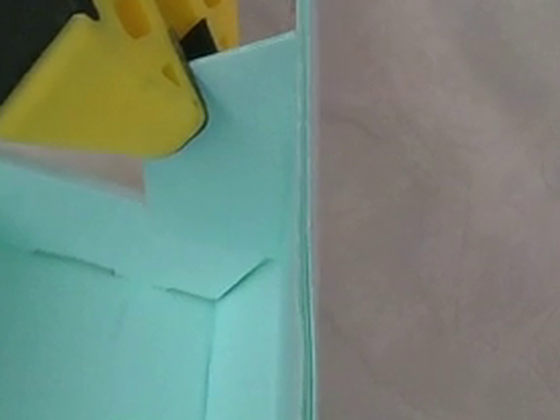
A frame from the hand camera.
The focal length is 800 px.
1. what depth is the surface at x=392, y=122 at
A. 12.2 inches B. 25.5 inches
A
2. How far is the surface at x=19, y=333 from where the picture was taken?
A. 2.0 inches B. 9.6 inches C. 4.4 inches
B
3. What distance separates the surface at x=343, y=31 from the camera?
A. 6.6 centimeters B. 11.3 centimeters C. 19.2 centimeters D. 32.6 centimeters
D
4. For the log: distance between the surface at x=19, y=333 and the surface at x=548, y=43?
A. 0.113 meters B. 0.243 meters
B
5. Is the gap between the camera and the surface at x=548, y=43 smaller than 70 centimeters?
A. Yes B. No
A
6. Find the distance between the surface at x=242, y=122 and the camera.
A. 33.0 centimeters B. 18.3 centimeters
B
